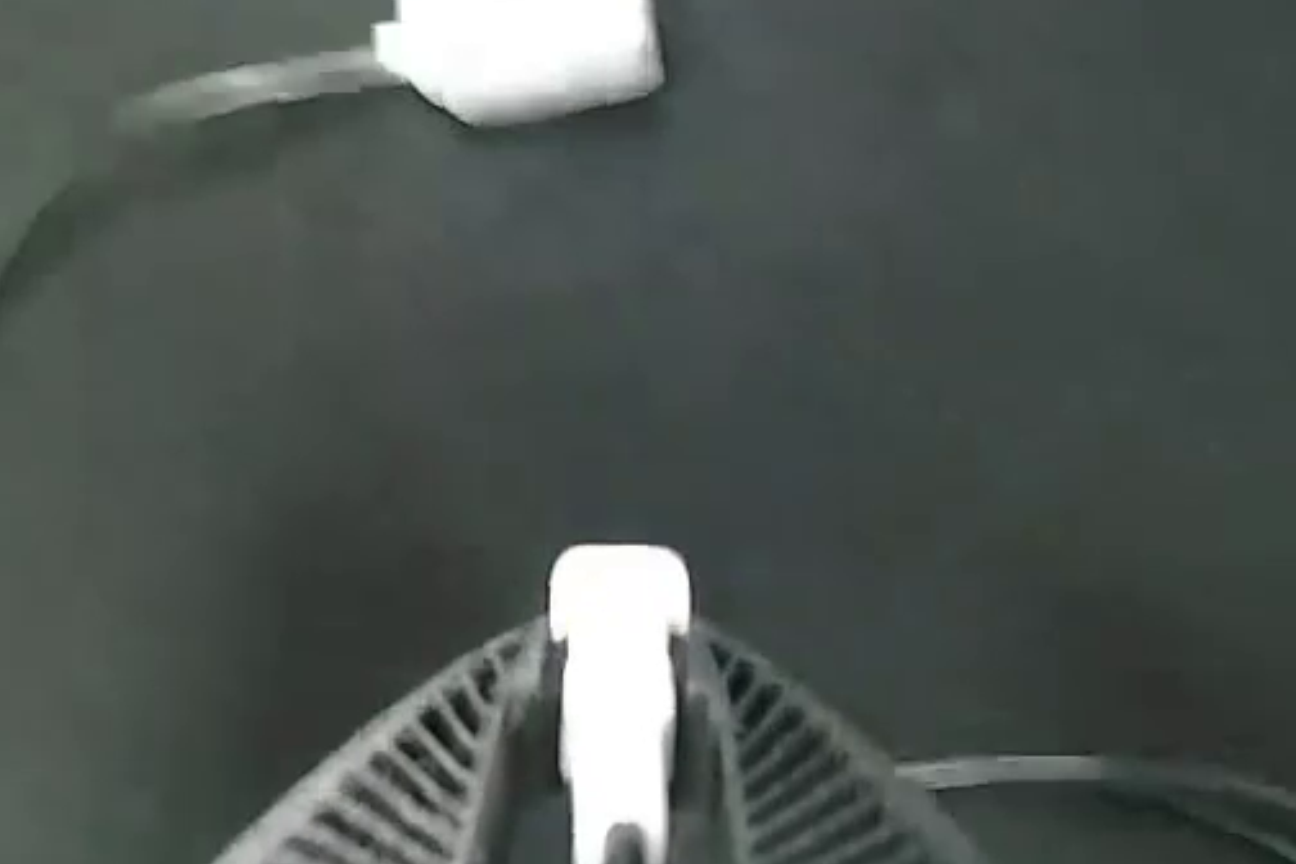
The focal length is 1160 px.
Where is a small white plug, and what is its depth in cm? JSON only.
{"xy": [618, 698], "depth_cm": 12.2}
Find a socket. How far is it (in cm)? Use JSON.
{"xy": [523, 19], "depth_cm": 25.7}
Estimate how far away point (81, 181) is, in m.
0.28
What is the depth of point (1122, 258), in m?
0.24
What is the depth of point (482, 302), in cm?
26.2
